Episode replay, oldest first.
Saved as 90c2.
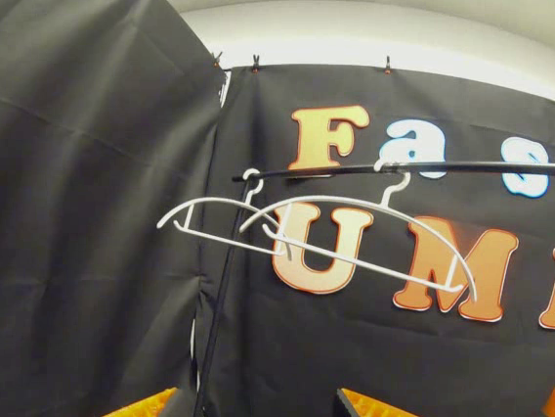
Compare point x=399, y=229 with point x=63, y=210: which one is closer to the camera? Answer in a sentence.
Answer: Point x=63, y=210 is closer to the camera.
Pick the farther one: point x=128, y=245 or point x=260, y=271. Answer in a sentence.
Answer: It's point x=260, y=271.
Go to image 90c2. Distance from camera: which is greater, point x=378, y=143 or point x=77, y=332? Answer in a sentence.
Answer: Point x=378, y=143 sits farther back.
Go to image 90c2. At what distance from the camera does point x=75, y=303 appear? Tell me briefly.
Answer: Depth: 52.3 centimetres.
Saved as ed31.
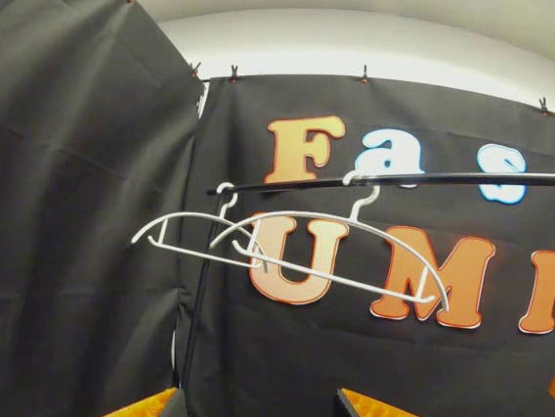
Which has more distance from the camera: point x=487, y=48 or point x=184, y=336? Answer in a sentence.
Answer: Point x=487, y=48 is deeper.
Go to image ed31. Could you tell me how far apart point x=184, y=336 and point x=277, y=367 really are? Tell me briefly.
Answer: Roughly 35.9 centimetres in a straight line.
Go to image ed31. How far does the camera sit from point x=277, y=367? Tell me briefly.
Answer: Somewhere near 81.2 centimetres.
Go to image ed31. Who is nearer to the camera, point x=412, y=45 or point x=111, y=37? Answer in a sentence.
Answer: Point x=111, y=37 is nearer.
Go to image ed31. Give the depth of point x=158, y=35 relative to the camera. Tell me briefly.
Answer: Depth: 75.9 centimetres.
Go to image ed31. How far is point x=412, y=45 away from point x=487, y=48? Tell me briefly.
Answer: Approximately 57.2 centimetres.
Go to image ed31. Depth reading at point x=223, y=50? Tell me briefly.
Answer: Approximately 191.7 centimetres.
